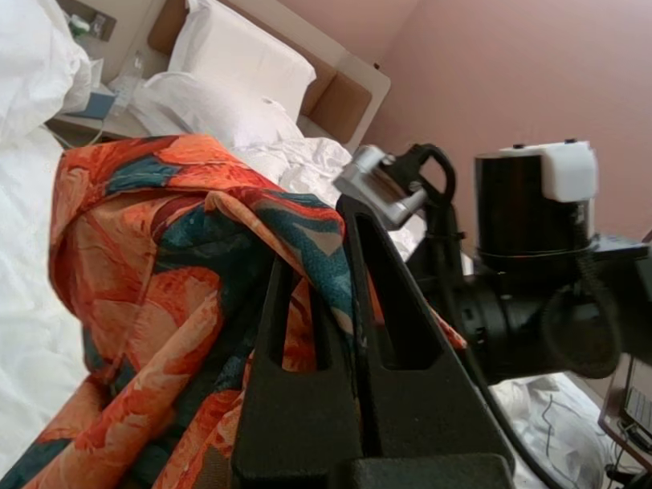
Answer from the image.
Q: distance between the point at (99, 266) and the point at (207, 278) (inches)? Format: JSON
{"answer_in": 1.6}

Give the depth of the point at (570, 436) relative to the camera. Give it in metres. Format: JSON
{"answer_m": 1.454}

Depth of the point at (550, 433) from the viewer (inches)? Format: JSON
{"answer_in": 55.2}

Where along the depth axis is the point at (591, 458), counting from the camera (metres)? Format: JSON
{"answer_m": 1.433}

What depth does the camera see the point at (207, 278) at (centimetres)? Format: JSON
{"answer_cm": 12.2}

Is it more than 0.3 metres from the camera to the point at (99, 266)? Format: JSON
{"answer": false}

